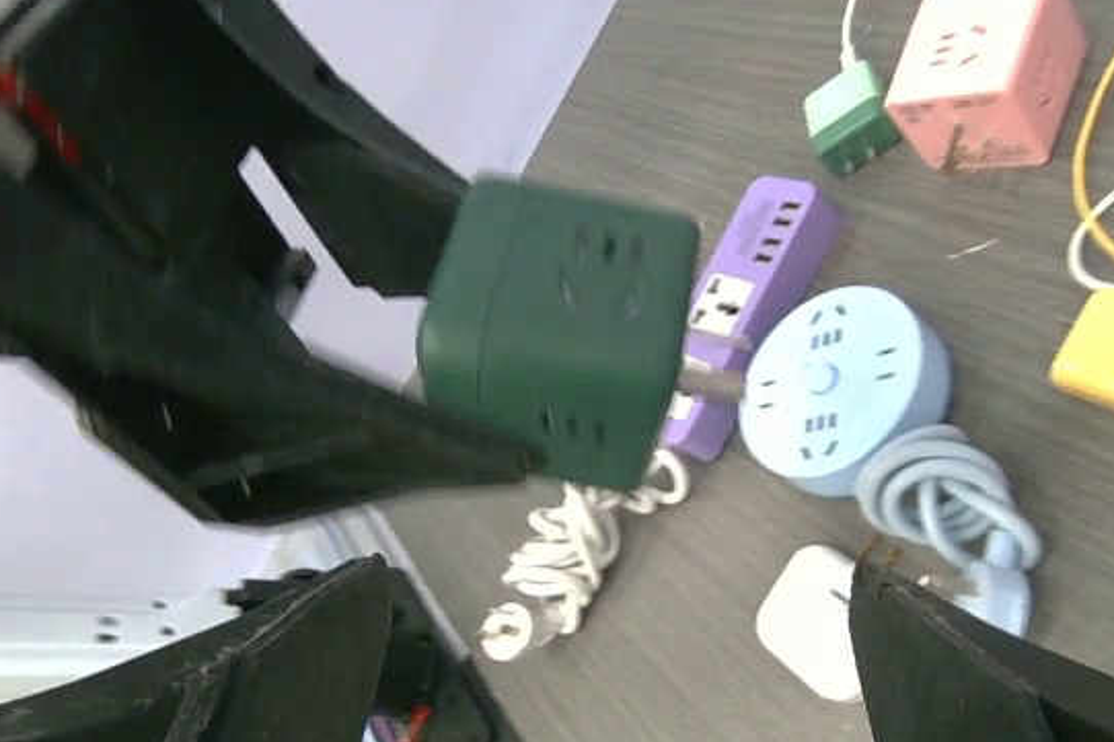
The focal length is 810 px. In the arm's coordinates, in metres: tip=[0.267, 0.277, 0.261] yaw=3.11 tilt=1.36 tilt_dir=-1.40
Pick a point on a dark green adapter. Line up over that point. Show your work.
Dark green adapter: at (553, 321)
Going straight down, the gripper lands at: (1036, 712)
Gap right in the picture ≈ -0.009 m
Gap up in the picture ≈ 0.056 m
Picture right, in the arm's axes = (cos(yaw), sin(yaw)) = (cos(3.11), sin(3.11)) = (-1.000, 0.032)
Picture up, in the arm's axes = (-sin(yaw), cos(yaw)) = (-0.032, -1.000)
Move = gap right × picture right + gap up × picture up = -0.009 × (-1.000, 0.032) + 0.056 × (-0.032, -1.000) = (0.007, -0.056) m
New position = tip + move = (0.267, 0.277) + (0.007, -0.056) = (0.274, 0.221) m
Distance to move = √(0.007² + (-0.056)²) = 0.056 m
Lined up before moving (within 0.02 m)? 0.056 ≥ 0.02, so no
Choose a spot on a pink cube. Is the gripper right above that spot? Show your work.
Pink cube: at (987, 72)
Going straight down, the gripper lands at: (1036, 712)
Gap right in the picture ≈ 0.048 m, after correcting for the viewing angle (in raw pixels, the point is left of the landing spot)
Gap up in the picture ≈ 0.250 m
Picture right, in the arm's axes = (cos(yaw), sin(yaw)) = (cos(3.11), sin(3.11)) = (-1.000, 0.032)
Picture up, in the arm's axes = (-sin(yaw), cos(yaw)) = (-0.032, -1.000)
Move = gap right × picture right + gap up × picture up = 0.048 × (-1.000, 0.032) + 0.250 × (-0.032, -1.000) = (-0.056, -0.248) m
New position = tip + move = (0.267, 0.277) + (-0.056, -0.248) = (0.211, 0.029) m
Distance to move = √((-0.056)² + (-0.248)²) = 0.254 m
Lined up (within 0.02 m)? 0.254 ≥ 0.02, so no
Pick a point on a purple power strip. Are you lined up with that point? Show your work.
Purple power strip: at (782, 229)
Going straight down, the gripper lands at: (1036, 712)
Gap right in the picture ≈ -0.071 m
Gap up in the picture ≈ 0.253 m
Picture right, in the arm's axes = (cos(yaw), sin(yaw)) = (cos(3.11), sin(3.11)) = (-1.000, 0.032)
Picture up, in the arm's axes = (-sin(yaw), cos(yaw)) = (-0.032, -1.000)
Move = gap right × picture right + gap up × picture up = -0.071 × (-1.000, 0.032) + 0.253 × (-0.032, -1.000) = (0.063, -0.255) m
New position = tip + move = (0.267, 0.277) + (0.063, -0.255) = (0.330, 0.022) m
Distance to move = √(0.063² + (-0.255)²) = 0.263 m
Lined up (within 0.02 m)? 0.263 ≥ 0.02, so no
